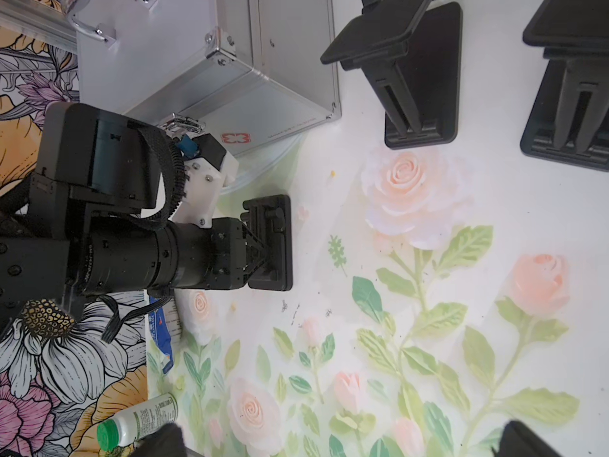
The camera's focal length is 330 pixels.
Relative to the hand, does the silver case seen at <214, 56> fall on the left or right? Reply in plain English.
With respect to the fingers, the silver case is located on the left.
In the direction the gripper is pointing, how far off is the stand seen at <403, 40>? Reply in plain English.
The fingertips would draw even with the stand seen at <403, 40> after a forward move of 175 mm.
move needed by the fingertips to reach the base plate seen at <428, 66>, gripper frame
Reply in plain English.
The TCP reaches the base plate seen at <428, 66> after a tool-frame translation of 80 mm right, 92 mm up and 284 mm forward.
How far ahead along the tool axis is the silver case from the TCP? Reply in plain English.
Along where the gripper points, the separation between its tips and the silver case is 212 mm.
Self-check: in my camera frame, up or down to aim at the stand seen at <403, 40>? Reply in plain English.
The gripper, to aim squarely at the stand seen at <403, 40>, must move in the image up.
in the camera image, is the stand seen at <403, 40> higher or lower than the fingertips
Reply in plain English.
In the camera image, the stand seen at <403, 40> appears higher than the fingertips.
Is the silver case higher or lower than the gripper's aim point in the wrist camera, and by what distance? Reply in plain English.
To bring the jaws onto the silver case vertically in the wrist view, the gripper should travel 98 mm up.
